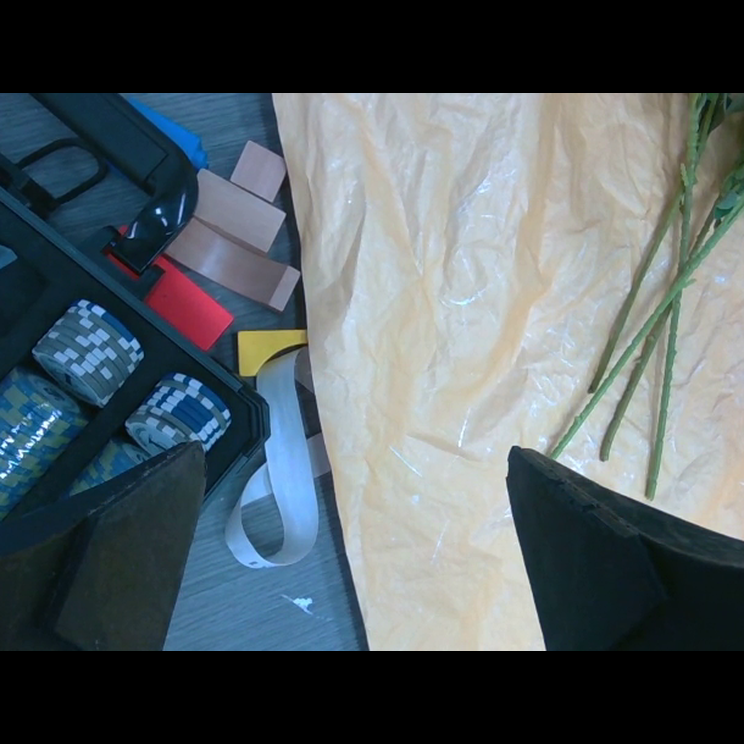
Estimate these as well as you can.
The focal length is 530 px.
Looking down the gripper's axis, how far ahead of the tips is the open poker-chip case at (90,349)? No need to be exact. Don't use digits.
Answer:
Eight centimetres
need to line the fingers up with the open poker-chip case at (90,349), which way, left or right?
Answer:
Left
